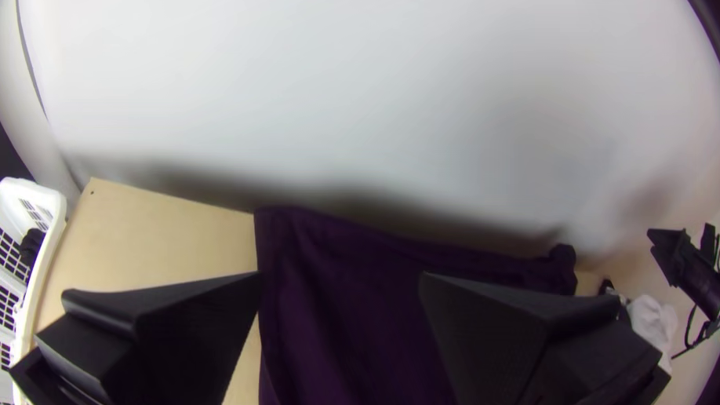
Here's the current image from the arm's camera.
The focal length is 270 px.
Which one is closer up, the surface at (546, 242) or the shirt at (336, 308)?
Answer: Looks like the shirt at (336, 308).
